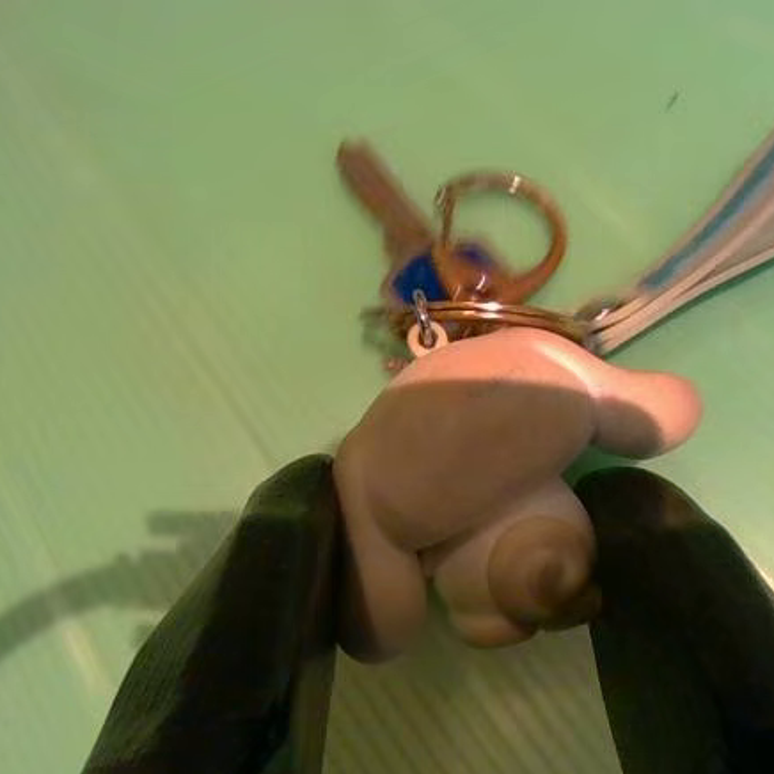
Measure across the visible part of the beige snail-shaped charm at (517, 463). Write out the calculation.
Actual span ≈ 3.7 cm
Edges: (513, 329), (523, 637)
Span in pixels = sqrt((523 - 513)^2 + (637 - 329)^2) = 308 px
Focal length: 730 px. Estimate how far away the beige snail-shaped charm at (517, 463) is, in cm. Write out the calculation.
Distance = focal length * actual span / span in pixels = 730 * 3.7 / 308 = 8.8 cm
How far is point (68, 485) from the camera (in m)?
0.134
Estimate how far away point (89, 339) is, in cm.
14.7
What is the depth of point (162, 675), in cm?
6.4
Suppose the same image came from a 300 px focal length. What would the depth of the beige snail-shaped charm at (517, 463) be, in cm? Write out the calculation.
Distance = focal length * actual span / span in pixels = 300 * 3.7 / 308 = 3.6 cm
